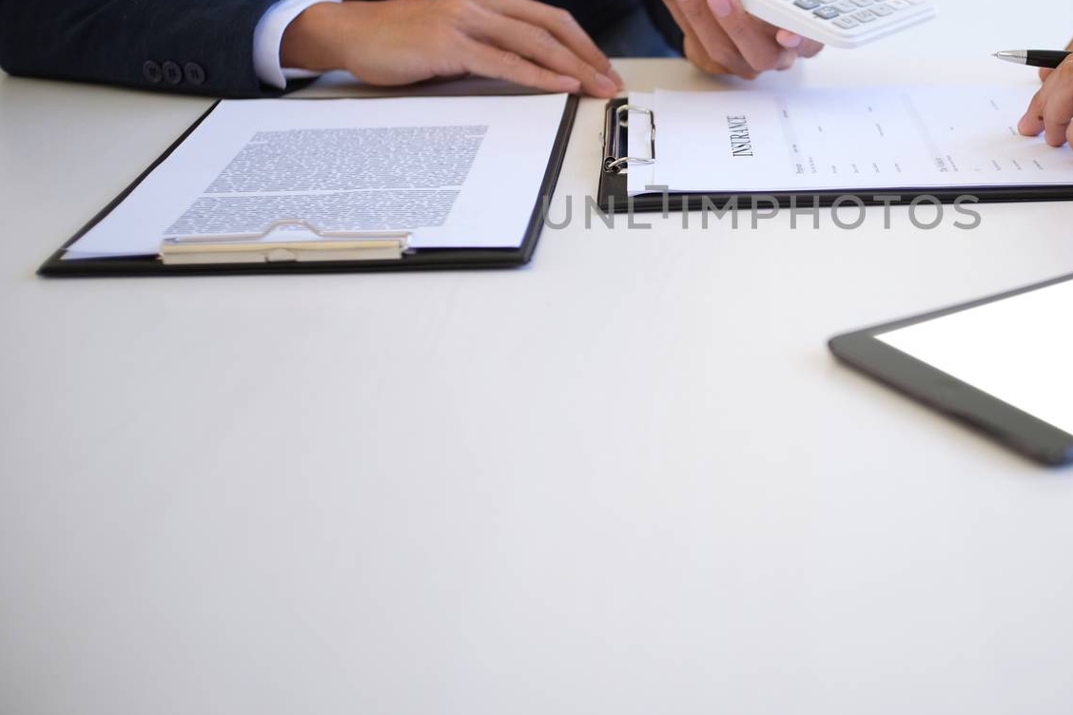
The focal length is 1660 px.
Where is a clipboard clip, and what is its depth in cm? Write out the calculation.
Pixel: (282, 248)
Endpoints: (161, 251), (407, 242)
Size in the image = √((407 - 161)² + (251 - 242)²) = 246 px
True size ≈ 10.7 cm
Distance = focal length · true size / size in the image = 1660 · 10.7 / 246 = 72.2 cm
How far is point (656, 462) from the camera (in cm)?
59.0
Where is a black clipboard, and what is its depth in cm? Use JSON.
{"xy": [856, 195], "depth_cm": 78.1}
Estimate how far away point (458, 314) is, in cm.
68.0
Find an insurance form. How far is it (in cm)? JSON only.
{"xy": [869, 144], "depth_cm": 84.0}
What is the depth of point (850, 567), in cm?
54.4
